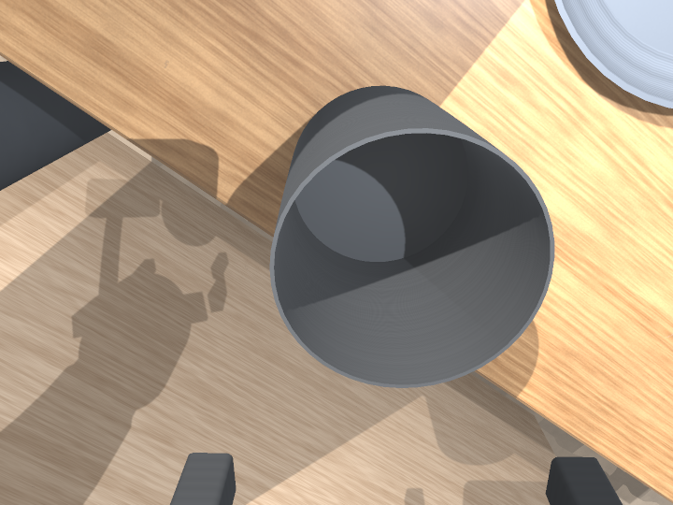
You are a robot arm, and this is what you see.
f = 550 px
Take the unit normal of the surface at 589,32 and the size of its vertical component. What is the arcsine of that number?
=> 61 deg
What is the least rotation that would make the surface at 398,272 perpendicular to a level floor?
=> 1 deg
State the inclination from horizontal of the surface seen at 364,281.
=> 89 deg
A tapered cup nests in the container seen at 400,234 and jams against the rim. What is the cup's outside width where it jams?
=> 71 mm
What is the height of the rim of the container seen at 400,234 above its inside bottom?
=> 83 mm
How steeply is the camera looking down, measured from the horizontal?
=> 67 deg
